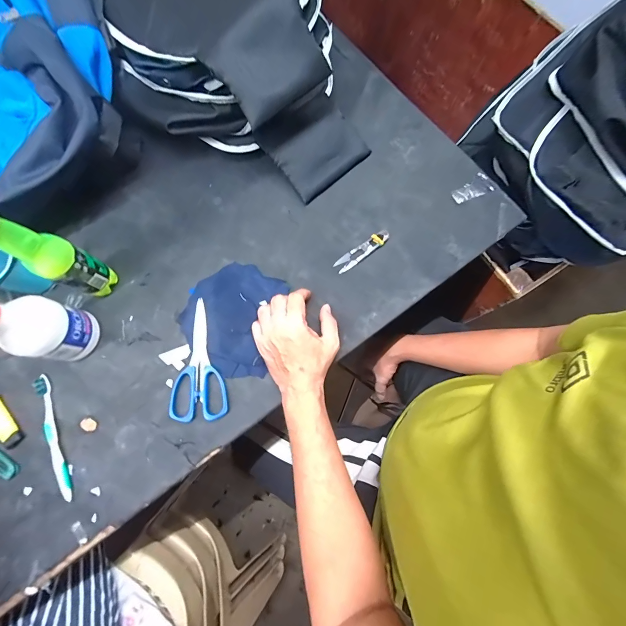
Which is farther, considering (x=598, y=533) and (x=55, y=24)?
(x=55, y=24)

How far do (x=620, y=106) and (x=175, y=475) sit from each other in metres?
0.839

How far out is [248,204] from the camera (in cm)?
53.5

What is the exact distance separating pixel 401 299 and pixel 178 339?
35.1 cm

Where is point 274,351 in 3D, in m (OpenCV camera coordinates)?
(-0.052, 0.053, 0.421)

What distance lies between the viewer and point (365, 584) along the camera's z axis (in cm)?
29.1

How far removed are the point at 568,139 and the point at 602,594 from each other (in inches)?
25.39

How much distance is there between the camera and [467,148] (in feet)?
2.332

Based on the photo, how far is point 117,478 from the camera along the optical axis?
42.2 centimetres

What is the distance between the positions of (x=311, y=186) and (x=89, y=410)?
487 millimetres

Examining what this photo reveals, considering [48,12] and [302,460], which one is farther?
[48,12]

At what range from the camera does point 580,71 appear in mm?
498

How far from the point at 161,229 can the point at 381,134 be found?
416 millimetres

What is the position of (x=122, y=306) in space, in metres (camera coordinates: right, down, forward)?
(-0.305, -0.010, 0.489)

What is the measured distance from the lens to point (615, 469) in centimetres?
17.5

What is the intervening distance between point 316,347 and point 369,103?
17.53 inches

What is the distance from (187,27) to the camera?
425 millimetres

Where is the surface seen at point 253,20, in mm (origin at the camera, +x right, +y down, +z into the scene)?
(-79, -388, 405)

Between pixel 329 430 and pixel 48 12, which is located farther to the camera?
pixel 48 12

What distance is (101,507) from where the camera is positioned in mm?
416

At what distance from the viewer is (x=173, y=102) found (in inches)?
18.74

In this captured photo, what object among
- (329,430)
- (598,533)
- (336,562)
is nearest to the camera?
(598,533)

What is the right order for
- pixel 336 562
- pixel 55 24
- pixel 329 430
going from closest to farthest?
1. pixel 336 562
2. pixel 329 430
3. pixel 55 24
